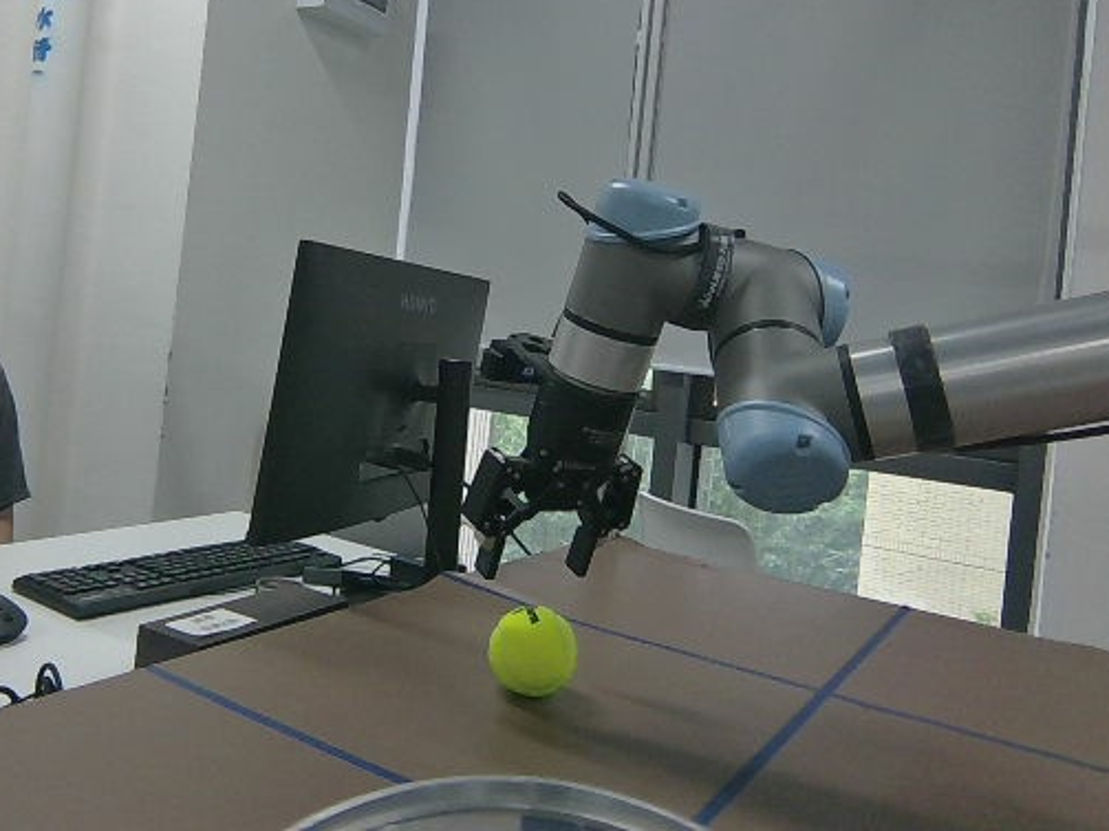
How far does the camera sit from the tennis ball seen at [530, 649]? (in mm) It's roughly 771 millimeters from the lens.
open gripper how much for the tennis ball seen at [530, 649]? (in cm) Close to 6.7 centimeters.
